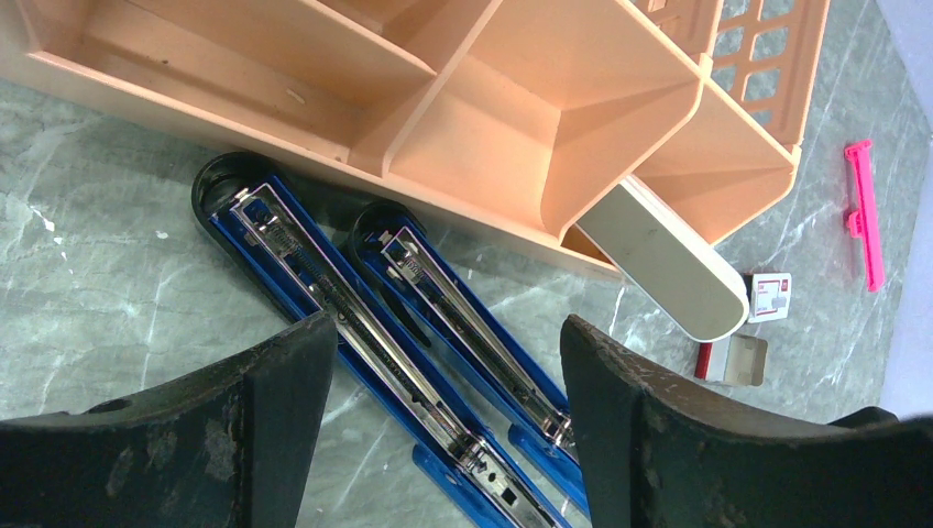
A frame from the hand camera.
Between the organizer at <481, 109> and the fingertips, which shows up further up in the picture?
the organizer at <481, 109>
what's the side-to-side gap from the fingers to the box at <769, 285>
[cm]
right by 24.6 centimetres
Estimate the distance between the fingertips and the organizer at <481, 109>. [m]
0.085 metres
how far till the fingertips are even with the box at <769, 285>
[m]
0.146 metres
